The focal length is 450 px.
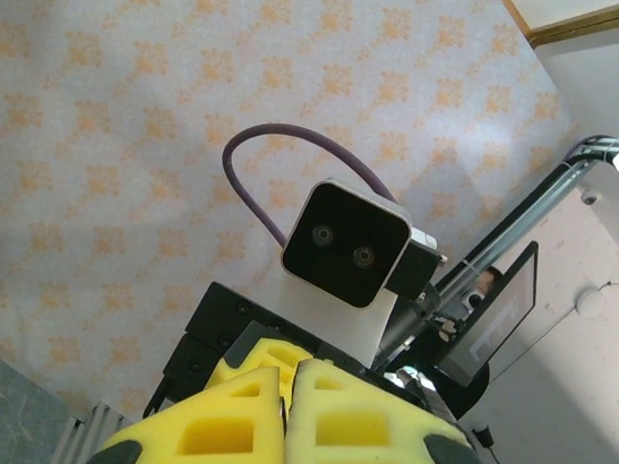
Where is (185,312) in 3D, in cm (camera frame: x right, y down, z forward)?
(-20.7, 13.4, 73.4)

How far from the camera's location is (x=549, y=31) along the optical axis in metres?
2.00

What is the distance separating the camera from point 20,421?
0.58 meters

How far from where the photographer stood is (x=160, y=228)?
0.69 m

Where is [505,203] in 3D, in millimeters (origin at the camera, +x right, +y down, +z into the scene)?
(352, -52, 815)

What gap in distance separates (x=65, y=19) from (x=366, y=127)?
468mm

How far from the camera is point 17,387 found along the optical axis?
61.4 cm

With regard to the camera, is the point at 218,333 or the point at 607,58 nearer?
the point at 218,333

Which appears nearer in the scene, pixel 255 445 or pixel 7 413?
pixel 255 445

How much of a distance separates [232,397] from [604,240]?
3666 millimetres

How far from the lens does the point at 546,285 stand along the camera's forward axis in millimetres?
3120

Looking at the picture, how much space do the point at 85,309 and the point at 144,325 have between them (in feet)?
0.31

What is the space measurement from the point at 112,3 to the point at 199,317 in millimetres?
596

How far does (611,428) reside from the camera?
3.56 m

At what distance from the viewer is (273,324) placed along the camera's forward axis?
18.8 centimetres

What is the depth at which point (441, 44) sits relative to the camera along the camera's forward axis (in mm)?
717

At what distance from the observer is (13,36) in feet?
1.91

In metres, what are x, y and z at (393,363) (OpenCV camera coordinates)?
(0.148, 0.234, 0.803)

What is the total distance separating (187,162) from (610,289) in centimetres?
350.4

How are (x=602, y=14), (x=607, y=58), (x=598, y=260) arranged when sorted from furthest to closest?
(x=598, y=260), (x=607, y=58), (x=602, y=14)

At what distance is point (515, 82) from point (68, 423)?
899 millimetres

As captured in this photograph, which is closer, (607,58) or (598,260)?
(607,58)

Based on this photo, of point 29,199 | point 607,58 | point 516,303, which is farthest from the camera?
point 607,58
